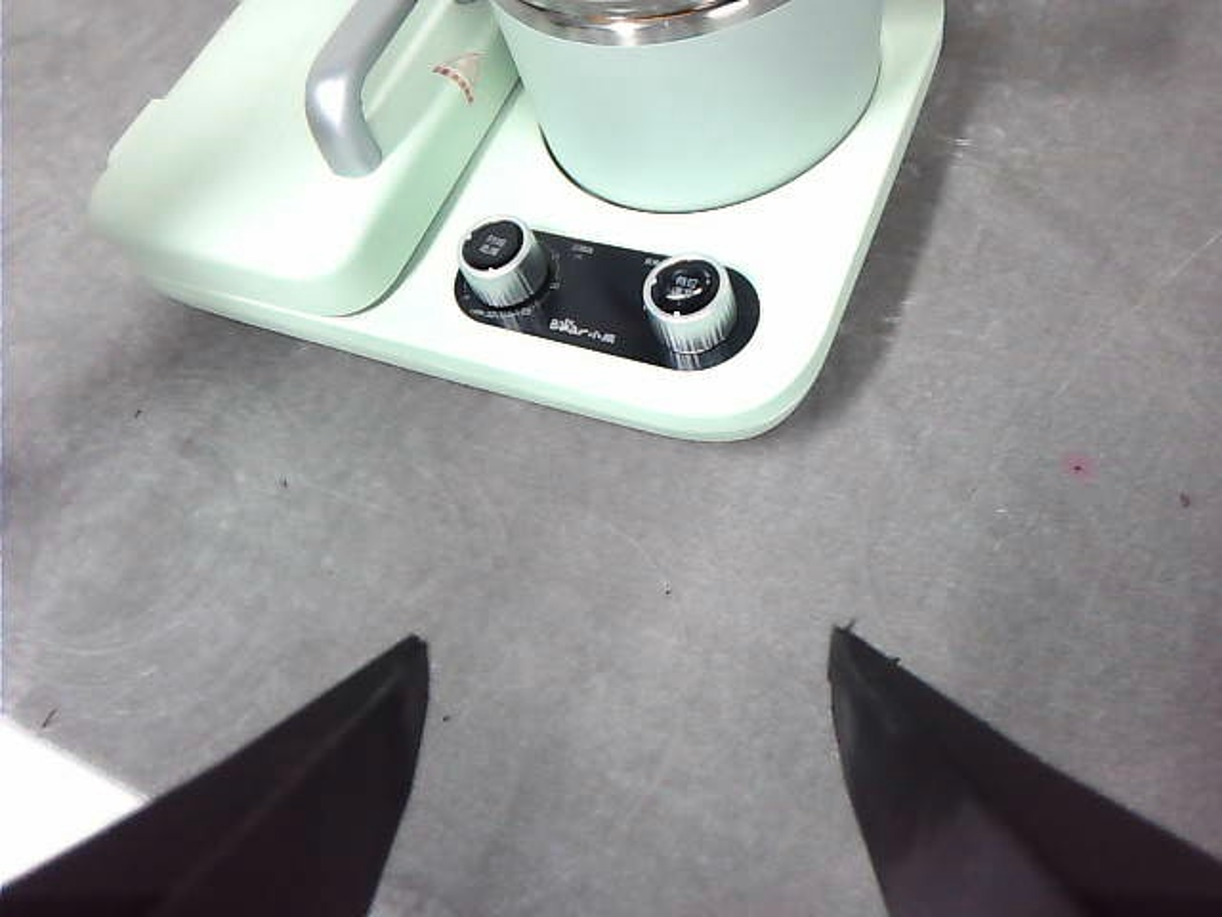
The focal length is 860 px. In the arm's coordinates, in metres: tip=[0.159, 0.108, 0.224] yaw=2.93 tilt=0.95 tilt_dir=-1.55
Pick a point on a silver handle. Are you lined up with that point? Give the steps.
Silver handle: pixel (340, 132)
Going straight down, the gripper lands at: (803, 845)
Offset right in the picture ~ -0.148 m
Offset up in the picture ~ 0.256 m
Picture right, in the arm's axes = (cos(yaw), sin(yaw)) = (cos(2.93), sin(2.93)) = (-0.978, 0.210)
Picture up, in the arm's axes = (-sin(yaw), cos(yaw)) = (-0.210, -0.978)
Move = offset right * picture right + offset up * picture up = -0.148 * (-0.978, 0.210) + 0.256 * (-0.210, -0.978) = (0.091, -0.281) m
Target = tip + move = (0.159, 0.108) + (0.091, -0.281) = (0.250, -0.173) m
Length of the move = sqrt(0.091**2 + (-0.281)**2) = 0.295 m
Lined up (within 0.02 m)? 0.295 >= 0.02, so no
